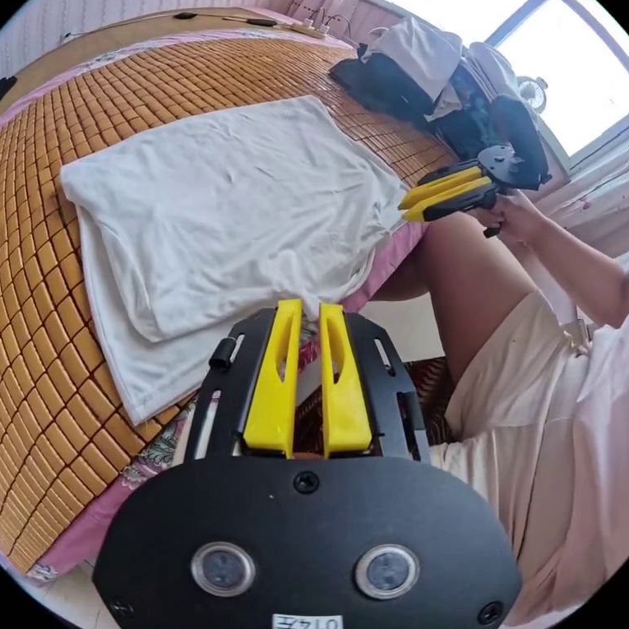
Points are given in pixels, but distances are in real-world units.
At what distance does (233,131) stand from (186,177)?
125 millimetres

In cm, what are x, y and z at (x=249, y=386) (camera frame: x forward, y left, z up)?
(7.6, 2.2, -2.5)

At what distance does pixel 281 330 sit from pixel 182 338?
148 mm

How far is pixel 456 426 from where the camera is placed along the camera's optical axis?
302mm

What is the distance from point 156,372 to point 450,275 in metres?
0.453

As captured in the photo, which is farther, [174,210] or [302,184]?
[302,184]

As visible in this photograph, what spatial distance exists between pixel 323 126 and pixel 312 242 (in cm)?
28.6

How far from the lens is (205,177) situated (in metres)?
0.244

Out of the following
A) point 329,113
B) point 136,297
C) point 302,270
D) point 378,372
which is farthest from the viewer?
point 329,113

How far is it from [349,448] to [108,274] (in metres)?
0.258

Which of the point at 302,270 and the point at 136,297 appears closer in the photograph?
the point at 136,297

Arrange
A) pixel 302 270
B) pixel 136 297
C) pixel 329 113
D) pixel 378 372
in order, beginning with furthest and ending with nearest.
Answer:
1. pixel 329 113
2. pixel 302 270
3. pixel 136 297
4. pixel 378 372

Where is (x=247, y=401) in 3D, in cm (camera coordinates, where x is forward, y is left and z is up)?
(7.1, 2.2, -2.8)

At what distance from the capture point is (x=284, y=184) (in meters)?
0.284

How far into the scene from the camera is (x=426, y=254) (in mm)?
431

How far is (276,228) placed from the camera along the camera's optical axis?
0.263 m

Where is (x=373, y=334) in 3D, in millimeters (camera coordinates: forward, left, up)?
(98, -26, -9)

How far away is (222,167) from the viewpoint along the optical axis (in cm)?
25.6

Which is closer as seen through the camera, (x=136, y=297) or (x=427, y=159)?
(x=136, y=297)

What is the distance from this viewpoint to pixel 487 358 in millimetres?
284

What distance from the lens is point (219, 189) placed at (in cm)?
24.8

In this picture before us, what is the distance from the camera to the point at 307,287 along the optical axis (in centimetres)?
25.8

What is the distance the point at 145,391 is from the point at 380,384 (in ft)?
0.672
